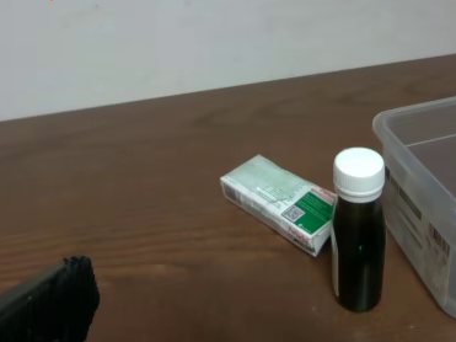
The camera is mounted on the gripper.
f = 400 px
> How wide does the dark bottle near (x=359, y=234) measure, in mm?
32 mm
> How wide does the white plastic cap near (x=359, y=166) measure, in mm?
28 mm
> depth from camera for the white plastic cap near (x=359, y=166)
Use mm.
228 mm
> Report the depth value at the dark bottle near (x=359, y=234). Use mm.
240 mm
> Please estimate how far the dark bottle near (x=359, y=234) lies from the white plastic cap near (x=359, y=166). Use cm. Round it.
4 cm
